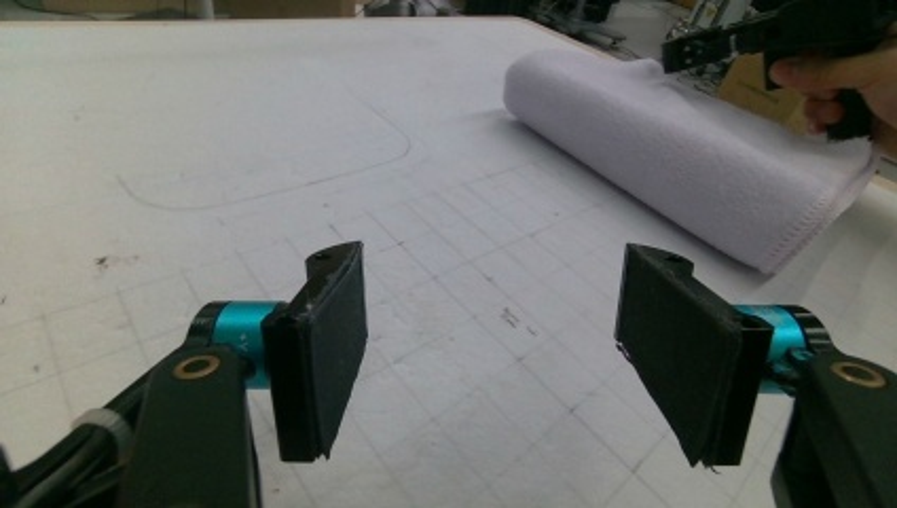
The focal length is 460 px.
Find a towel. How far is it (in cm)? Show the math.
Pixel: (678, 149)
Endpoints: (504, 91), (837, 214)
Size in pixels = sqrt((837 - 504)**2 + (214 - 91)**2) = 355 px
True size ~ 19.0 cm
Distance from the camera = focal length * true size / size in pixels = 460 * 19.0 / 355 = 24.6 cm
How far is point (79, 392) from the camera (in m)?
0.12
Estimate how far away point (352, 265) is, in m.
0.09
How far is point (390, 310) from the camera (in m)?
0.17
